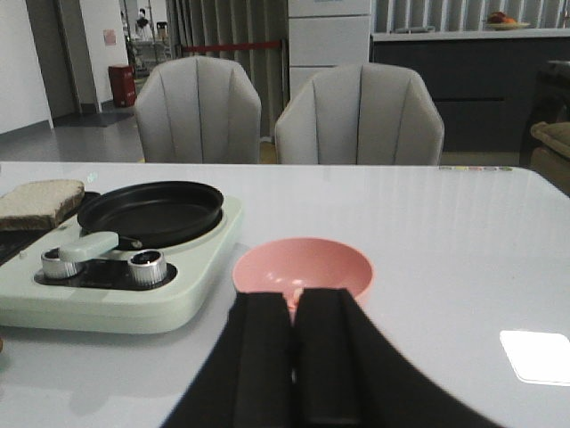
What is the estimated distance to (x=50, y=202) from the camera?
0.540 metres

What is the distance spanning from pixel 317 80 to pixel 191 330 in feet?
3.438

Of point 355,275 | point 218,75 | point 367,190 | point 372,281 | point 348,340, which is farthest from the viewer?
point 218,75

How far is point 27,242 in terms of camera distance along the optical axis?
1.579 feet

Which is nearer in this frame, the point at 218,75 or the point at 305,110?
the point at 305,110

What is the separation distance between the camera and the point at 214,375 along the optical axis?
0.267 ft

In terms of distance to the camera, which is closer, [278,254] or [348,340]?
[348,340]

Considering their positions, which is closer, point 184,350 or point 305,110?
point 184,350

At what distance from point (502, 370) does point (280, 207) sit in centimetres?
41.0

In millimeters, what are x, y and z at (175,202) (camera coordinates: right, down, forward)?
(-141, -1, 581)

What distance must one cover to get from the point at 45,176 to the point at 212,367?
0.935 metres

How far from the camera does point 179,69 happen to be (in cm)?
175.9

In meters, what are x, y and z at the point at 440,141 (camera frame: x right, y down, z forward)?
(0.422, -0.166, 1.178)

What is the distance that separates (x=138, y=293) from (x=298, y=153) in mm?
968

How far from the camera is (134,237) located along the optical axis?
44.5cm

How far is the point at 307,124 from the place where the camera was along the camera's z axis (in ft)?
4.305

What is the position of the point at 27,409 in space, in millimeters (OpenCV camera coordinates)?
(-198, 160, 343)

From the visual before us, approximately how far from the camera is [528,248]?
1.839 ft

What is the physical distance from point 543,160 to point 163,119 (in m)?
1.388

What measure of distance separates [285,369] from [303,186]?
0.715m

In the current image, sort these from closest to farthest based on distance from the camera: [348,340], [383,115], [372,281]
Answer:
[348,340] → [372,281] → [383,115]

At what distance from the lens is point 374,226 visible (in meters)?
0.636

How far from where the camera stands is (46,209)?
51.8 centimetres
